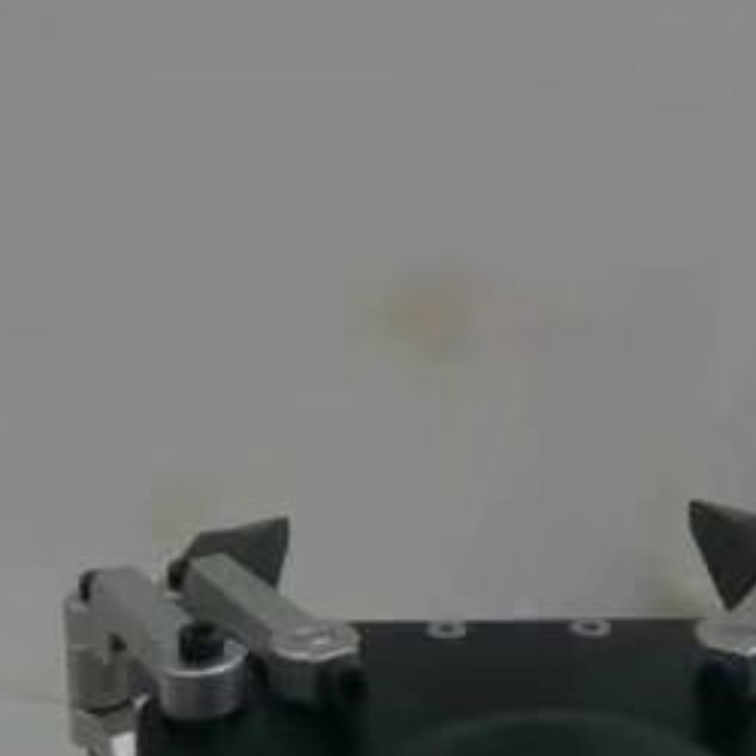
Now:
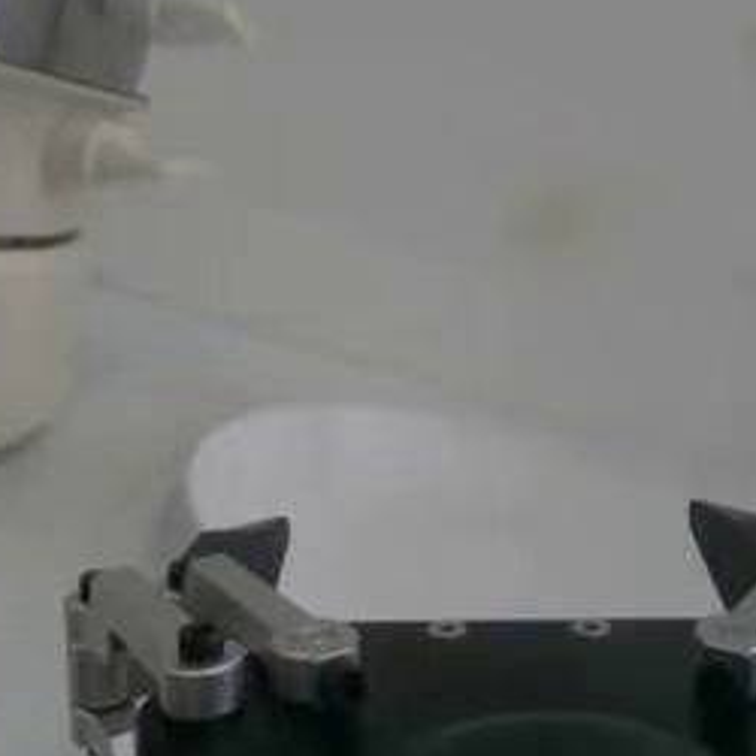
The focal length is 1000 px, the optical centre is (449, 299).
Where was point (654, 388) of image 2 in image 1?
hidden
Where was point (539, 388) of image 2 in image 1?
hidden
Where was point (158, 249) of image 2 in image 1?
out of view
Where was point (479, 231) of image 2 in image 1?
[102, 528]
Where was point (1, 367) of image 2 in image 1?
out of view
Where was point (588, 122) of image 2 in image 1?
[210, 406]
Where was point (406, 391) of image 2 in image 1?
[16, 722]
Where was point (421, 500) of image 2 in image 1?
out of view
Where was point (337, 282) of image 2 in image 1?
out of view
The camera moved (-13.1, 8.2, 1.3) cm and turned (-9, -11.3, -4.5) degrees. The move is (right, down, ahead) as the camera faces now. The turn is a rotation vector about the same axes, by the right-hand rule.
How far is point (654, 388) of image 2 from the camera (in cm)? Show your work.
In image 1: hidden, so can't triangulate
Depth ≈ 75.4 cm
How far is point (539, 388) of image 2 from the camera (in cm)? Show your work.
In image 1: hidden, so can't triangulate
Depth ≈ 75.2 cm
